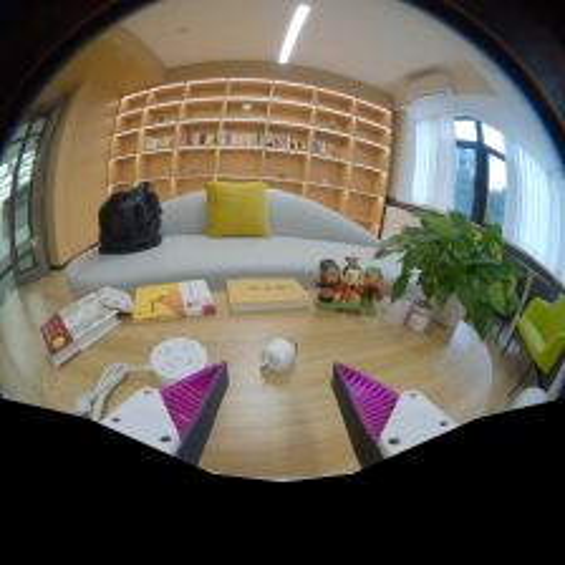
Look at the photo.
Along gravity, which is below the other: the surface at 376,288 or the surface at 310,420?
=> the surface at 310,420
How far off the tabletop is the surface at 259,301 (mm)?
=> 21 millimeters
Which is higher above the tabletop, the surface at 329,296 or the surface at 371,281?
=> the surface at 371,281
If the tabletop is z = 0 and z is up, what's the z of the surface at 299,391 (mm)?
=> 0 millimeters
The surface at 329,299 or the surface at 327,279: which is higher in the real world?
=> the surface at 327,279
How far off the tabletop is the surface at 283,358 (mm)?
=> 37 millimeters
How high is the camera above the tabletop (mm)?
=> 291 millimeters
